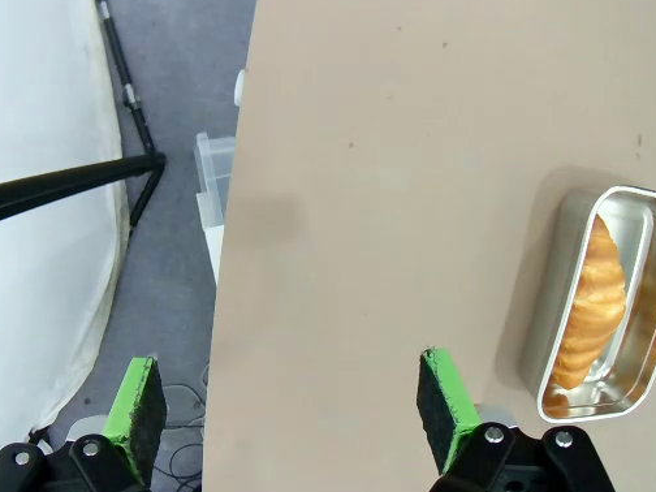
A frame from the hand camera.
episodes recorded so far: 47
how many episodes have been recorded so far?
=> 47 episodes have been recorded so far.
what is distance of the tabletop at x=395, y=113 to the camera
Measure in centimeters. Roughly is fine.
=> 30
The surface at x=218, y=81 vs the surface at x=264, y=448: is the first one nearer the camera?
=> No.
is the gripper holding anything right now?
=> no, nothing
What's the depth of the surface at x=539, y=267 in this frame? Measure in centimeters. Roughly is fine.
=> 34
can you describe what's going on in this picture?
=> a robot gripper with green and black fingertips is open over the edge of a plain beige table. on the right there's a shiny metal pan with a croissant in it. off to the left you can see a grey floor with some cables, a clear plastic container, and a white sheet-like thing with black poles.
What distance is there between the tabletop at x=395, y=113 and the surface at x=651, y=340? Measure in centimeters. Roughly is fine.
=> 29
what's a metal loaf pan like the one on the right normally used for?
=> it's normally used for baking things like bread or cakes.
